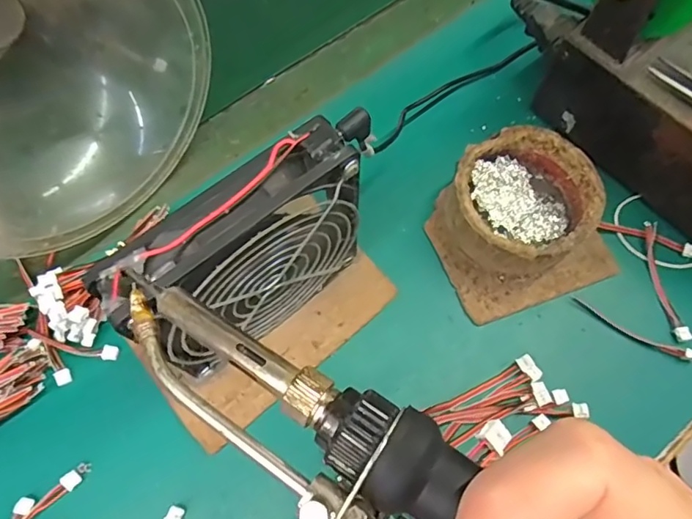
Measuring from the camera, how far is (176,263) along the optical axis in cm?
19.7

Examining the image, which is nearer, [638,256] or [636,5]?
[636,5]

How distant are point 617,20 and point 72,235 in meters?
0.334

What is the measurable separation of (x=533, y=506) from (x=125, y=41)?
1.012ft

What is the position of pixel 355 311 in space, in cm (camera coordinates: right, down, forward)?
(0.6, 3.2, 31.2)

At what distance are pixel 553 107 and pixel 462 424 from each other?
0.219 meters

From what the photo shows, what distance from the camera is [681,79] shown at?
285 mm

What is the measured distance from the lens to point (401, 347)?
306 mm

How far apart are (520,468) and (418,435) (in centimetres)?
2.4

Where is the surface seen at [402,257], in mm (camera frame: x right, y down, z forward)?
(36, -1, 325)

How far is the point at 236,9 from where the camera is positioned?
0.430 meters

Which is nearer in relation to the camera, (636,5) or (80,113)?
(636,5)

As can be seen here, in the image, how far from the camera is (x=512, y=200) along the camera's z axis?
32.9 centimetres

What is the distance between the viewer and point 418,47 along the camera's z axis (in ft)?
1.270

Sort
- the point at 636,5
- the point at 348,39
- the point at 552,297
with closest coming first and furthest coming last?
the point at 636,5
the point at 552,297
the point at 348,39

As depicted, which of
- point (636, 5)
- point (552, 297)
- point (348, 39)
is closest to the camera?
point (636, 5)

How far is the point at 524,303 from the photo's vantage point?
312 mm

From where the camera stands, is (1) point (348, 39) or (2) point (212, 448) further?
(1) point (348, 39)

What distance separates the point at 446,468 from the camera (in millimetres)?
112

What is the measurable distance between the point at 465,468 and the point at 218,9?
17.00 inches

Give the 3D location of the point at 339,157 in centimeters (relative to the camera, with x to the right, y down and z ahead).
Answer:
(-0.3, -4.3, 21.2)

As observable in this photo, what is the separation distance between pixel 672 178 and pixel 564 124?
77 mm

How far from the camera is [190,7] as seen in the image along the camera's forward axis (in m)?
0.274
